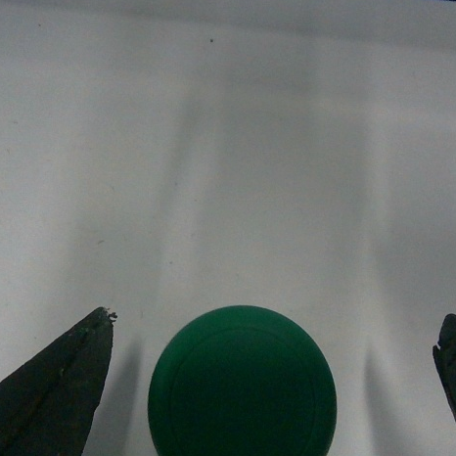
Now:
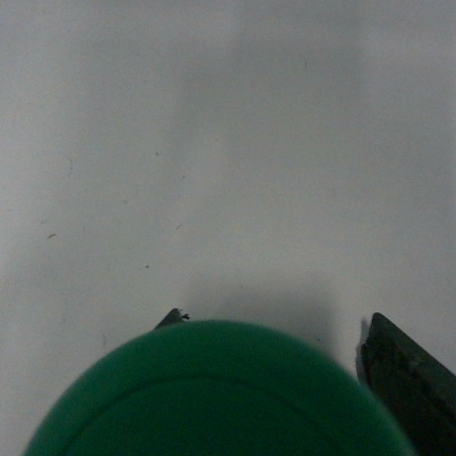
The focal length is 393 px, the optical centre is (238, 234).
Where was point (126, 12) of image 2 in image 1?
[139, 73]
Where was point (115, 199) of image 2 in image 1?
[134, 210]
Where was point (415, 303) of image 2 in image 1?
[345, 282]
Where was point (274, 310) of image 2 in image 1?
[248, 288]
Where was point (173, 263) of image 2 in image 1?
[177, 256]
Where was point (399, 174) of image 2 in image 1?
[336, 194]
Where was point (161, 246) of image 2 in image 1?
[168, 243]
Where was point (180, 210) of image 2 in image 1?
[181, 219]
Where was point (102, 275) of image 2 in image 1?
[125, 264]
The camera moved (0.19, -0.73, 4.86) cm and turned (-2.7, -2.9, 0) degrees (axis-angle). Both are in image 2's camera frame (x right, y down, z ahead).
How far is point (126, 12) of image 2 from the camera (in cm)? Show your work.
Same point in image 1: (139, 73)
Lens distortion: small
Without the rotation = (139, 73) rotated by (2.7, 2.9, 0) degrees = (158, 53)
Disparity in y = 53 - 12 = 41 px
Pixels from centre = 53 - 234 = -181 px
Depth = (focal length × move down - pixels from centre × move ahead) / disparity = (393 × (-0.73) - (-181) × 4.86) / 41 = (-286.89 - (-879.66)) / 41 = 592.77 / 41 = 14.5 cm
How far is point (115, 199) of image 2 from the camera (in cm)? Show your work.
Same point in image 1: (134, 210)
Lens distortion: small
Without the rotation = (134, 210) rotated by (2.7, 2.9, 0) degrees = (155, 192)
Disparity in x = 155 - 115 = 40 px
Pixels from centre = 155 - 238 = -83 px
Depth = (focal length × move right - pixels from centre × move ahead) / disparity = (393 × 0.19 - (-83) × 4.86) / 40 = (74.67 - (-403.38)) / 40 = 478.05 / 40 = 12.0 cm
